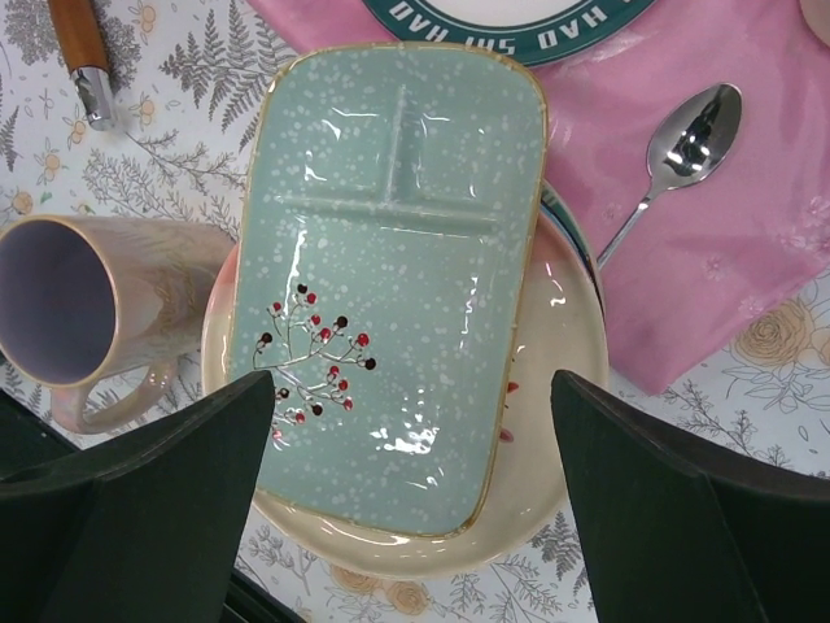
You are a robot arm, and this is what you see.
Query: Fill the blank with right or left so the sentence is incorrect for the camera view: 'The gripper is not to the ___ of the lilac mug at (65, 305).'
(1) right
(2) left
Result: (1)
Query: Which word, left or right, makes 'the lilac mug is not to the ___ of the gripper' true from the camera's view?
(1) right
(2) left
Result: (1)
